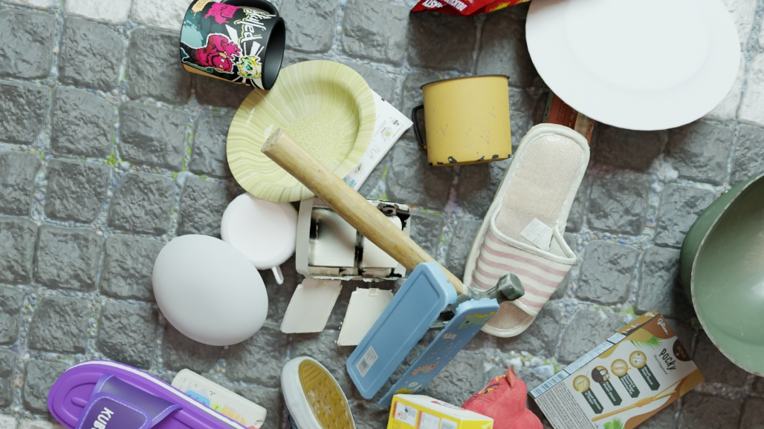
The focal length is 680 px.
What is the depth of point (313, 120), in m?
0.777
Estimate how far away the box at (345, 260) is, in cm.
80.9
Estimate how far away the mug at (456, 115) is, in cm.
79.6
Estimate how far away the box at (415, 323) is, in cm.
79.5
